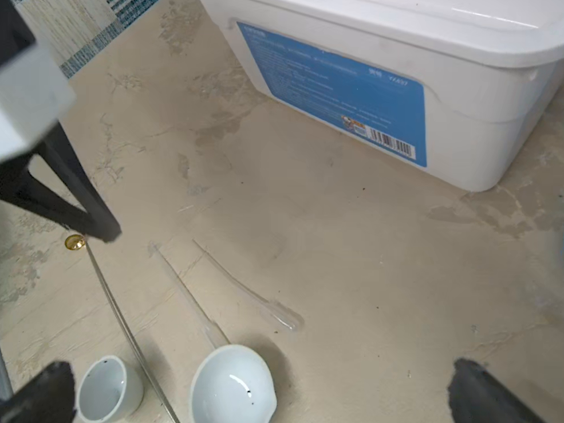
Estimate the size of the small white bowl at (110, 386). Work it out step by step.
Real size ≈ 4.8 cm
Opposite edges: (86, 372), (128, 414)
Size in the image = √((128 - 86)² + (414 - 372)²) = 59 px
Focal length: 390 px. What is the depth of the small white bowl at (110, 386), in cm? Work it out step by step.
Distance = focal length × real size / size in the image = 390 × 4.8 / 59 = 31.7 cm
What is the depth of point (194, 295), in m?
0.356
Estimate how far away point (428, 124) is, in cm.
27.4
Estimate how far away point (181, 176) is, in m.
0.436
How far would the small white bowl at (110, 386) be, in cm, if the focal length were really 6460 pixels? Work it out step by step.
Distance = focal length × real size / size in the image = 6460 × 4.8 / 59 = 525.6 cm
